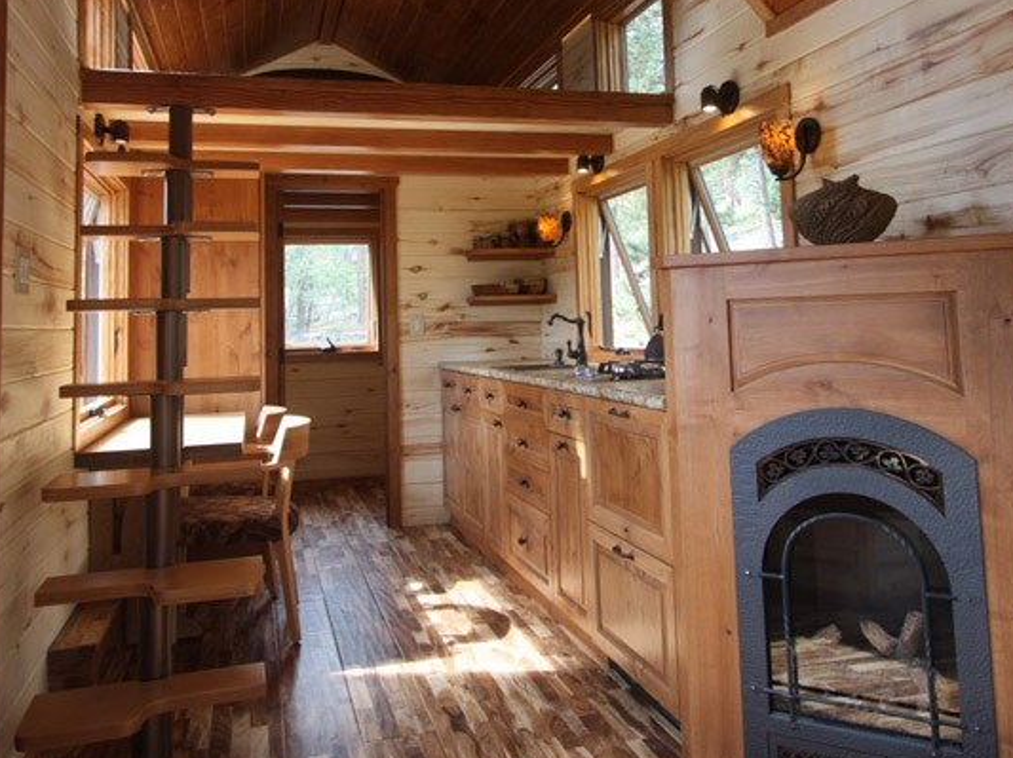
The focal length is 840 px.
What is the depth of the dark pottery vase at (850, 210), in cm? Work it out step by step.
Edges: (791, 215), (898, 205)
Actual size ~ 28.8 cm
Size in the image = sqrt((898 - 791)**2 + (215 - 205)**2) = 107 px
Depth = focal length * actual size / size in the image = 840 * 28.8 / 107 = 226.1 cm
